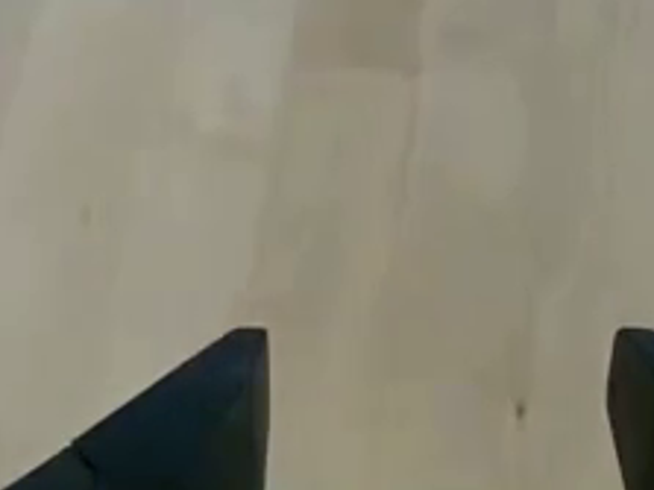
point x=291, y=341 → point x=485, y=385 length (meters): 0.06
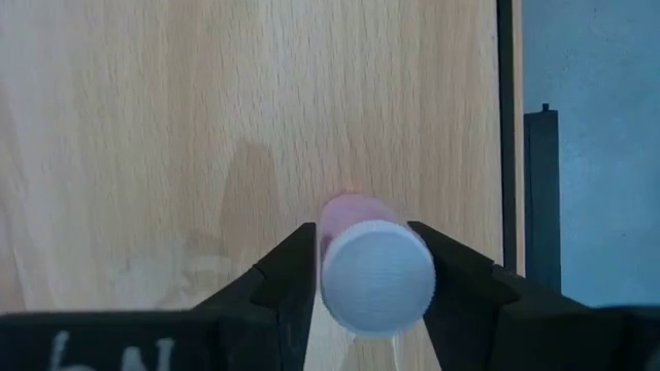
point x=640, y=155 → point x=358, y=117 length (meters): 1.40
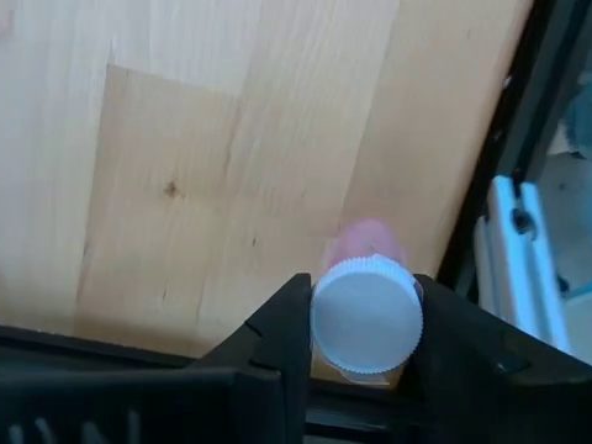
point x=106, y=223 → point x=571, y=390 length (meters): 0.16
